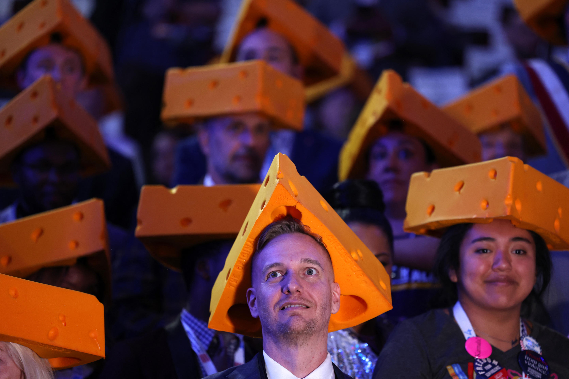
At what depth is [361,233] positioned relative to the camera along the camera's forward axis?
546 centimetres

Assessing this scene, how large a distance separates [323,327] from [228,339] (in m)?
1.27

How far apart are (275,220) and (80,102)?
5.19 metres

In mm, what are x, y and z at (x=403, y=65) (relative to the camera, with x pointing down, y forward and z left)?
(-1173, 12352, -1121)

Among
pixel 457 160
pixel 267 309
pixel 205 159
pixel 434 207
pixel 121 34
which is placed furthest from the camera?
pixel 121 34

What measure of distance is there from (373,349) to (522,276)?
839 mm

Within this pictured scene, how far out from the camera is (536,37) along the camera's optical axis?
11.2m

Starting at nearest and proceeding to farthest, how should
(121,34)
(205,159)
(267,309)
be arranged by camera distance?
(267,309) < (205,159) < (121,34)

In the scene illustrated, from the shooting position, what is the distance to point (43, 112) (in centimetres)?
646

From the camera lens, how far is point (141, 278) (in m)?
6.48

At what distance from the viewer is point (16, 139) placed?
6461 mm

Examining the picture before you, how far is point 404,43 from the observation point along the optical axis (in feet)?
41.4

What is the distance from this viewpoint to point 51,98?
254 inches

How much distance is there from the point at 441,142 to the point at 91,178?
8.62 ft

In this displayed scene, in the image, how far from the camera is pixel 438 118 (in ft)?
22.4

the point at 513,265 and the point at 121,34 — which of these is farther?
the point at 121,34

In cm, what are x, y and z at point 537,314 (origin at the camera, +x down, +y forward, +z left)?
(53, 561, -109)

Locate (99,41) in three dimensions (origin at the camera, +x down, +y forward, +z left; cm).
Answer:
(-95, 844, 119)

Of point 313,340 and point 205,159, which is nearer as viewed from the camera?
point 313,340

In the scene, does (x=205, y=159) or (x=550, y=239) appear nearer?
(x=550, y=239)

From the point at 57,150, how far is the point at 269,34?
2.09 metres

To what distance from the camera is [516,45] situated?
11.3 meters

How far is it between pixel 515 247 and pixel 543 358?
0.40 m
